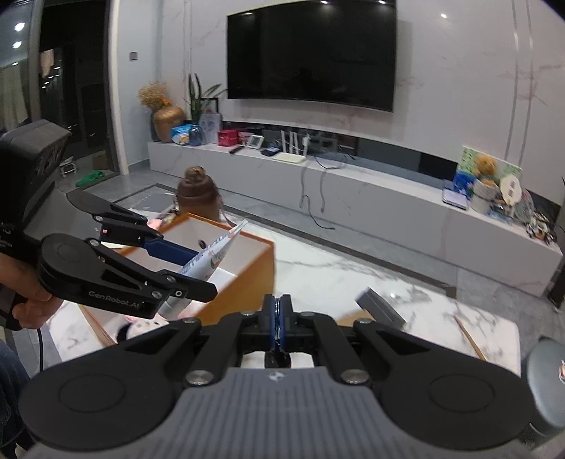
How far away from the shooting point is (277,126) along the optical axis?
1.772 metres

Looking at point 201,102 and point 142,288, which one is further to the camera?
point 201,102

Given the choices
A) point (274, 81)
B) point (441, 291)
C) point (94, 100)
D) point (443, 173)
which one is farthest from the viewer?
point (94, 100)

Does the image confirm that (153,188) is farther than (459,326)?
Yes

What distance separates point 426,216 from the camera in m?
1.191

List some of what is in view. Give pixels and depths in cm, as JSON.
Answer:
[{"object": "tube", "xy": [212, 256], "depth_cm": 20.7}, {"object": "open orange box", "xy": [244, 290], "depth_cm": 39.2}, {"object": "dark grey box", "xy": [381, 311], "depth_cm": 36.9}]

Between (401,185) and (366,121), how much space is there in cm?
43.9

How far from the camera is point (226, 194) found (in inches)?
75.05

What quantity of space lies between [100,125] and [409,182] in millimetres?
3106

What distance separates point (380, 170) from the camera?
1.487 m

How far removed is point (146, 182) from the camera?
2.196m

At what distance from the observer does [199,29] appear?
1662mm

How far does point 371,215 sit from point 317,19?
47.10 inches

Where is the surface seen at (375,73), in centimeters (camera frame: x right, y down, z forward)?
(51.3, -86.5, 113.9)

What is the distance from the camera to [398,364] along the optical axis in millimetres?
58

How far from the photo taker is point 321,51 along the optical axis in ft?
4.035

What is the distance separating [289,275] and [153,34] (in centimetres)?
286.6

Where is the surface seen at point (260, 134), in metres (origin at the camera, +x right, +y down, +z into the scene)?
(-0.132, -0.771, 1.886)
